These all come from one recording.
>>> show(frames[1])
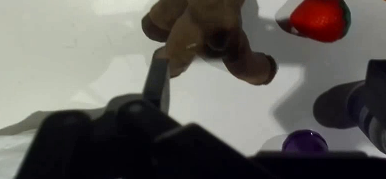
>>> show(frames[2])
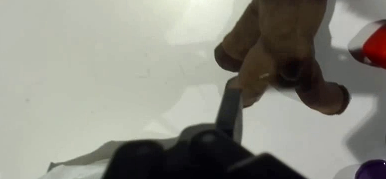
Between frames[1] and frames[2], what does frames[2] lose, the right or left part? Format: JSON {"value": "right"}
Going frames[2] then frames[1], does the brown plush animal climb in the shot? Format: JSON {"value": "yes"}
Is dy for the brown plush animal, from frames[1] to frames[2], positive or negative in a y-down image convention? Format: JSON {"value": "positive"}
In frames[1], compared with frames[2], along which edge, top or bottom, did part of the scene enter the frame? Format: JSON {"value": "bottom"}
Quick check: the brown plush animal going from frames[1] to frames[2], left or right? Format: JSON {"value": "right"}
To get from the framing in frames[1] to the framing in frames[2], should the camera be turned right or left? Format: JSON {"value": "left"}
